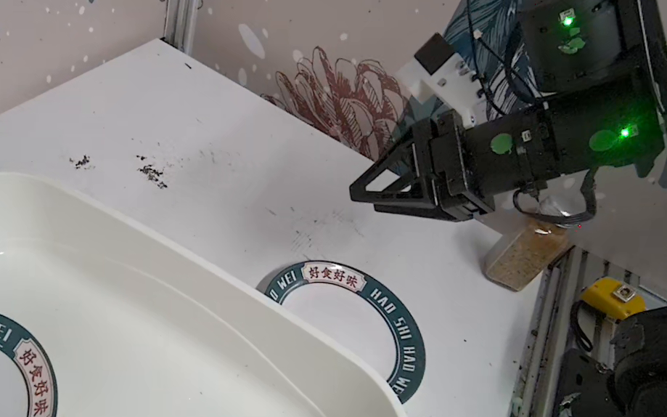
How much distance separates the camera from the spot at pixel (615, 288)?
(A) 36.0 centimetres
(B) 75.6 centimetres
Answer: (B)
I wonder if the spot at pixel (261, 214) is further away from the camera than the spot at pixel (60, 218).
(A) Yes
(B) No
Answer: (A)
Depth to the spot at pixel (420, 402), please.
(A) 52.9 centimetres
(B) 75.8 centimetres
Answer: (A)
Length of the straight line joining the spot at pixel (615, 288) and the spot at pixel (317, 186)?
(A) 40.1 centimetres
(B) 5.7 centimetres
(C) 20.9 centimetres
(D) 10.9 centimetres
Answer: (A)
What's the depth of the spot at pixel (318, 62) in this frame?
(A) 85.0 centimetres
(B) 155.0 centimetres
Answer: (A)
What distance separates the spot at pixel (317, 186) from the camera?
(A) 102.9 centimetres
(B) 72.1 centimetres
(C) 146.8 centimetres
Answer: (B)
